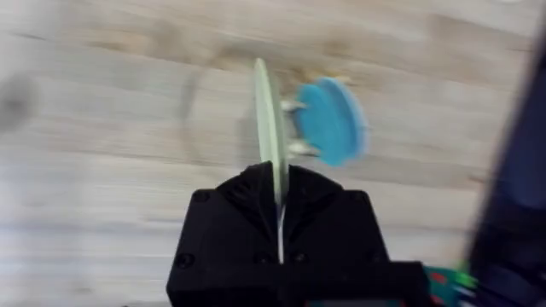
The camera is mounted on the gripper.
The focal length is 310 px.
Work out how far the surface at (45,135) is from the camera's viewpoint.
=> ~391 mm.
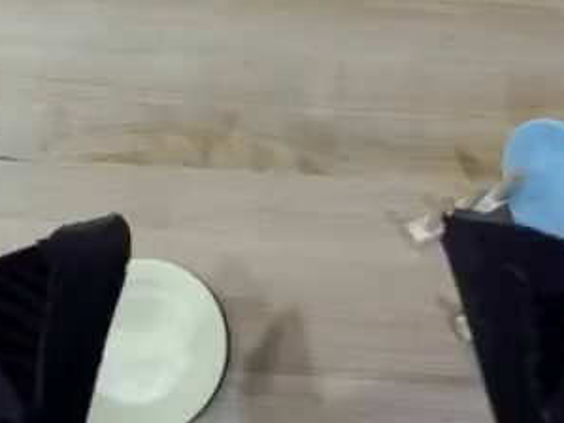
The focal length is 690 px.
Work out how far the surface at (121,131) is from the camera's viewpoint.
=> ~499 mm.
